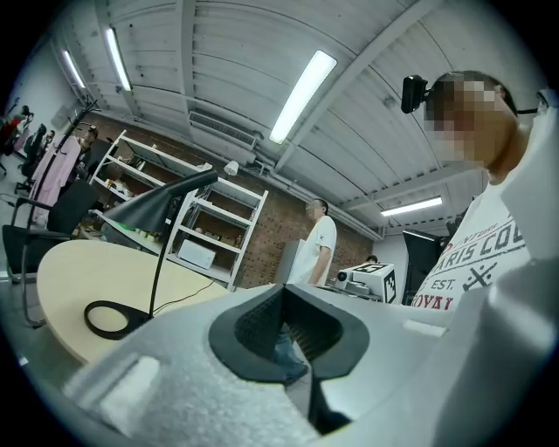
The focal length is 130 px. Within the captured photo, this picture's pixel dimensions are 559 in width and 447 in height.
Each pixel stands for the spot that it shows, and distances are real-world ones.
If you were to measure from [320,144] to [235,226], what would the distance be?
1.954m

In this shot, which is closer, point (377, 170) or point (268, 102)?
point (268, 102)

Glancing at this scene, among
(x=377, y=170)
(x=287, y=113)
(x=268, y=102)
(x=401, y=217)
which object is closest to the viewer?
(x=287, y=113)

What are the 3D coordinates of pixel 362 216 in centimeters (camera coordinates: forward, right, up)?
(319.3, 217.6, 12.3)

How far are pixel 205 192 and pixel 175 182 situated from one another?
7.205ft

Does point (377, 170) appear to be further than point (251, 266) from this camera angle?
No

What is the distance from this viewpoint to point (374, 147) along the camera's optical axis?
1.477m

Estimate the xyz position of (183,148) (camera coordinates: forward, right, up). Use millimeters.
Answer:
(2165, -2001, 1484)

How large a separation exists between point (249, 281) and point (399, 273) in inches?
145.10

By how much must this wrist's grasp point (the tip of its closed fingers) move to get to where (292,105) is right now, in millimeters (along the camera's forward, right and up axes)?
(971, 104, 1222)

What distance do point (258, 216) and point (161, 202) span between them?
7.506ft

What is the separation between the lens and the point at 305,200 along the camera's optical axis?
2789 millimetres

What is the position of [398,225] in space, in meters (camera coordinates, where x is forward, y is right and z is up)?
(2.962, 3.267, -0.140)

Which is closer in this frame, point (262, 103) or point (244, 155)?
point (262, 103)

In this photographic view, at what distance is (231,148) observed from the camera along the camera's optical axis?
6.814ft

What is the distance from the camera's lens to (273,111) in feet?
5.004

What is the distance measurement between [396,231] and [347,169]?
8.405 feet

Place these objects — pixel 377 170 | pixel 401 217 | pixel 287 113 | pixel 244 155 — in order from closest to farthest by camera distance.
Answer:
pixel 287 113
pixel 377 170
pixel 244 155
pixel 401 217

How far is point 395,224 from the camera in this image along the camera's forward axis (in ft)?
9.859

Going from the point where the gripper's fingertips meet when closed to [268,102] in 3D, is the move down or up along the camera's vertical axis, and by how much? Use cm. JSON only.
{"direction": "up", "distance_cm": 163.6}

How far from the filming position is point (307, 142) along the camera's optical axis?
185.7 centimetres

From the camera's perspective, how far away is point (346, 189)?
100.72 inches

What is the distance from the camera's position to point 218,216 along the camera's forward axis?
7.106 feet

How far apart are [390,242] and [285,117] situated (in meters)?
4.074

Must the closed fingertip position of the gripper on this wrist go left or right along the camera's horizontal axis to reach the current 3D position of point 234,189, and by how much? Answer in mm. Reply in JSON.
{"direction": "left", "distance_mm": 717}

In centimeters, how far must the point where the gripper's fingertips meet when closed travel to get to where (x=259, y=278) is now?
248.7

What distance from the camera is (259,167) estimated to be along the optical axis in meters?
2.464
